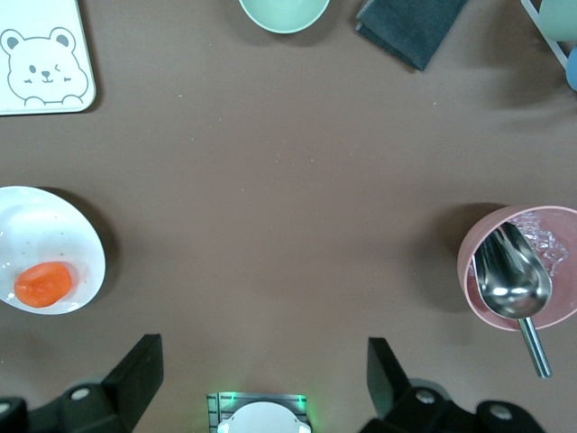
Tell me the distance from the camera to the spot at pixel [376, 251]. 22.9 inches
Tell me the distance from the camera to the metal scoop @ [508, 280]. 20.6 inches
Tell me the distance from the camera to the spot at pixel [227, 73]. 19.5 inches
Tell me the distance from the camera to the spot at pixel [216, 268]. 23.4 inches
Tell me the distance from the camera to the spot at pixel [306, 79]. 19.6 inches
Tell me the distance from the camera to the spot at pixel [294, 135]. 20.6 inches
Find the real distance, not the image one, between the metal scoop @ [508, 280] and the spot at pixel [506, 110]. 10.0 inches
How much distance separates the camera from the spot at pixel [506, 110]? 20.0 inches
